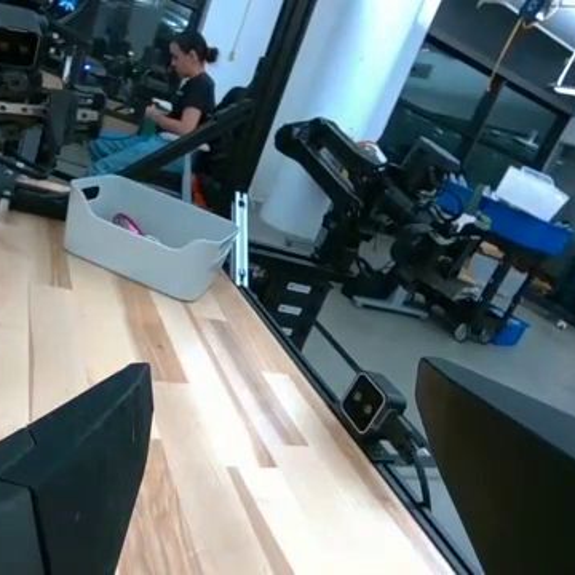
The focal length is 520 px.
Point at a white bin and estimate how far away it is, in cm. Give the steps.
Position in the image: (176, 264)
Edge pixels: (69, 203), (220, 267)
Size in pixels = sqrt((220 - 69)^2 + (267 - 203)^2) = 164 px
Actual size: about 18.7 cm
Distance = focal length * actual size / size in pixels = 520 * 18.7 / 164 = 59.3 cm
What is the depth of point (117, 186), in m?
0.669
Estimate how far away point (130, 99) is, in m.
2.208
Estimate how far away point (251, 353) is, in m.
0.553
